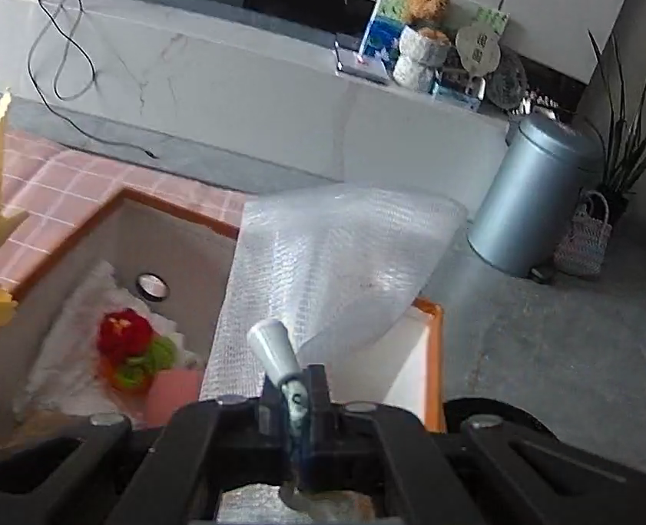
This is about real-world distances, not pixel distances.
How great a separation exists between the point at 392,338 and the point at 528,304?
46.27 inches

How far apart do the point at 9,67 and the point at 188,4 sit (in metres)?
0.55

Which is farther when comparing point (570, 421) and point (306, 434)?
point (570, 421)

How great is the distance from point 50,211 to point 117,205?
187mm

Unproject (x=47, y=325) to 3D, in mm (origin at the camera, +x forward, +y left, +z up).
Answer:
(288, 150, -35)

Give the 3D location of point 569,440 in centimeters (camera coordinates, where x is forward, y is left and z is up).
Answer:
(105.6, -50.1, -36.2)

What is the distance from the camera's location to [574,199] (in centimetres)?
138.2

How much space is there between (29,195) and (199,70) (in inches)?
40.44

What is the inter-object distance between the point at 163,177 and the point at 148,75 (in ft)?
3.19

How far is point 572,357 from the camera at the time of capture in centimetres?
129.1

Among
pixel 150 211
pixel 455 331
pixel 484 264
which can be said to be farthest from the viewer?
pixel 484 264

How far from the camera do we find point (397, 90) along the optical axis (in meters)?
1.48

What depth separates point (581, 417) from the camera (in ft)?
3.70

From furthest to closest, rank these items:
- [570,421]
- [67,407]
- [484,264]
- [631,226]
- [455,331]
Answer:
[631,226] → [484,264] → [455,331] → [570,421] → [67,407]

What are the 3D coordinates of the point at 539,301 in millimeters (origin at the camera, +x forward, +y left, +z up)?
(1447, -571, -105)

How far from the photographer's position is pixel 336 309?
6.31 inches

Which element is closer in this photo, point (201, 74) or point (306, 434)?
point (306, 434)

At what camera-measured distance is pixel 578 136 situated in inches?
54.61

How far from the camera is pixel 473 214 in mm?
1641

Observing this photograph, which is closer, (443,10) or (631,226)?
(443,10)

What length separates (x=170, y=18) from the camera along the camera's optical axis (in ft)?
4.72

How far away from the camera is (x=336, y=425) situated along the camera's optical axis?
4.12 inches

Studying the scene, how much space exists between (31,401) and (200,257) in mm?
134
